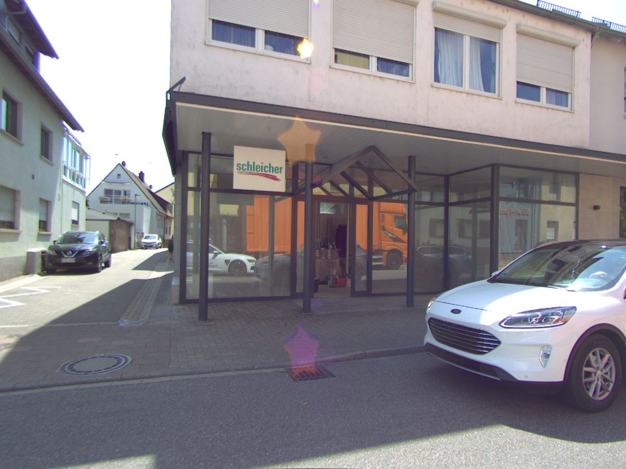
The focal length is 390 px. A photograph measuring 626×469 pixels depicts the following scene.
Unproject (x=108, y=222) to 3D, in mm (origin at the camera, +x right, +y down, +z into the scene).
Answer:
(-16128, -943, 30606)

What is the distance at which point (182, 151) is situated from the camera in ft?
27.7

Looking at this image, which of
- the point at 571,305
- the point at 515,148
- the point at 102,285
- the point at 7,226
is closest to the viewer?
the point at 571,305

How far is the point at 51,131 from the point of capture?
1688cm

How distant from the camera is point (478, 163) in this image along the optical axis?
949 cm

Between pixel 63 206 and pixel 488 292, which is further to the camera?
pixel 63 206

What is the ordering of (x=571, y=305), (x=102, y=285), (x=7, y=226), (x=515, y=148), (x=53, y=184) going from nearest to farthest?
(x=571, y=305) < (x=515, y=148) < (x=102, y=285) < (x=7, y=226) < (x=53, y=184)

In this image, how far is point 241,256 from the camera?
29.0 ft

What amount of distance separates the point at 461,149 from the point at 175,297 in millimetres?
6891

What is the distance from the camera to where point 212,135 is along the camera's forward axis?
743 cm

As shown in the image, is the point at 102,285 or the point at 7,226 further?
the point at 7,226

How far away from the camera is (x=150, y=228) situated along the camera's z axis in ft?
153

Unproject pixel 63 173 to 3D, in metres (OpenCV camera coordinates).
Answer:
(-12.19, -2.86, 18.99)

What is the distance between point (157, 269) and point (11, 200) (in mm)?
5289

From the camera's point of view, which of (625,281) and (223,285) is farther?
(223,285)

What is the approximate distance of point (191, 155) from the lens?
31.0ft

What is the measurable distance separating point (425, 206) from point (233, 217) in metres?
5.37

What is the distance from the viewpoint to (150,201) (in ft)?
154

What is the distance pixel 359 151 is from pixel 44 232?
14.9 metres

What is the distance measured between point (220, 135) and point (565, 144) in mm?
7213

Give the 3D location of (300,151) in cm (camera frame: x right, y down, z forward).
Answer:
(-28, -180, 865)

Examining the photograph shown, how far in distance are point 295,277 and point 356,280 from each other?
5.28 ft

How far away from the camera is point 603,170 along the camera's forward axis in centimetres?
1034
